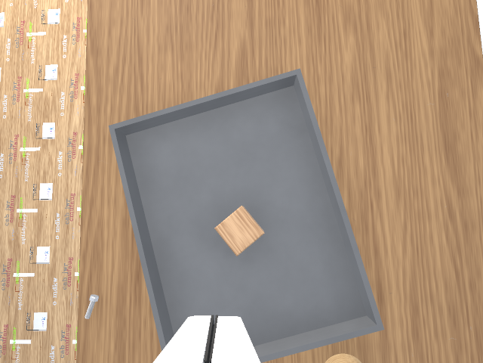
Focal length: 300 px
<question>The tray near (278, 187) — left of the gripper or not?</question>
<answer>No</answer>
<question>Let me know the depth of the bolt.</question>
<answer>366 mm</answer>
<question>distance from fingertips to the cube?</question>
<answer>230 mm</answer>
